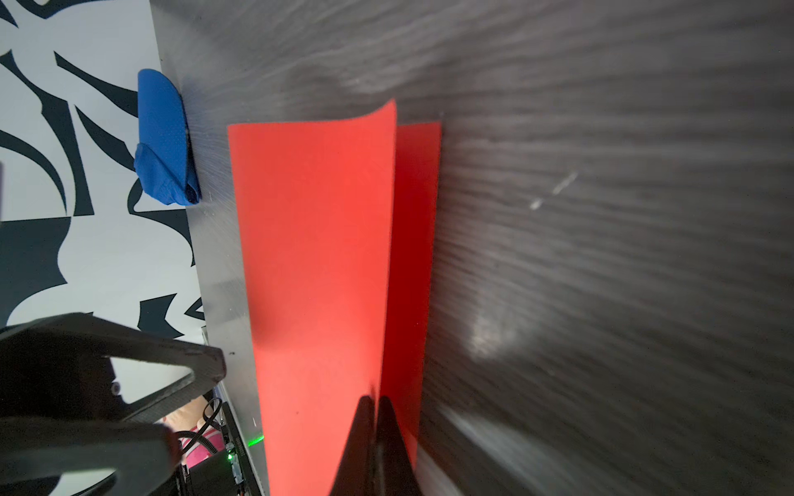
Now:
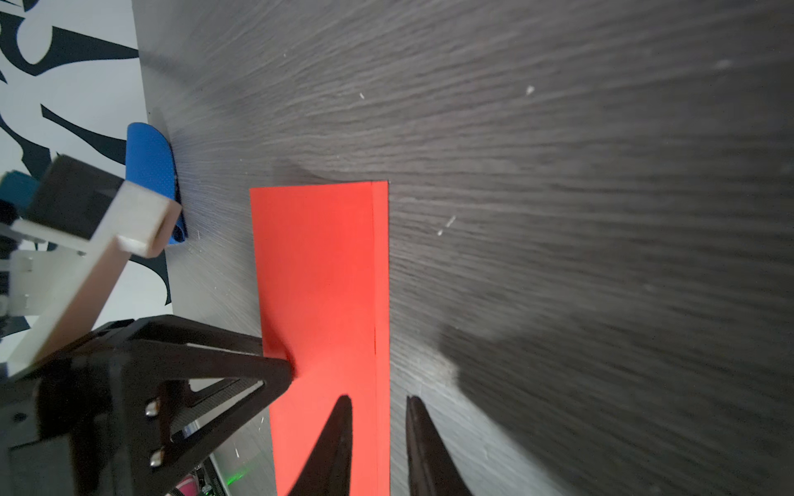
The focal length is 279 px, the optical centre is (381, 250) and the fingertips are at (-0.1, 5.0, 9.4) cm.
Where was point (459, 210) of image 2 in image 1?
[588, 159]
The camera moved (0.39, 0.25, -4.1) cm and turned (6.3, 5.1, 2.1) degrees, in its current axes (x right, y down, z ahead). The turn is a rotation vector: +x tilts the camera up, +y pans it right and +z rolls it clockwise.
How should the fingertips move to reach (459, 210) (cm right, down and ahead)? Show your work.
Same point in image 1: (588, 159)
Lens distortion: small
With the camera's turn undone = (588, 159) rotated by (-6.3, -5.1, -2.1) degrees = (544, 190)
Disparity in x = 544 - 459 = 85 px
Pixels from centre = 544 - 381 = 163 px
Depth = (focal length * move right - pixels from centre * move ahead) / disparity = (279 * 0.39 - 163 * (-4.1)) / 85 = (108.81 - (-668.3)) / 85 = 777.11 / 85 = 9.1 cm
Right of the camera = (x - centre x) * depth / focal length = (459 - 381) * 9.1 / 279 = 2.5 cm
Down from the camera = (y - centre y) * depth / focal length = (210 - 250) * 9.1 / 279 = -1.3 cm
From the fingertips = (right, down, depth) - fingertips = (2.5, -1.3, 9.1) - (-0.1, 5.0, 9.4) = (2.6, -6.3, -0.3) cm
Between the fingers? no
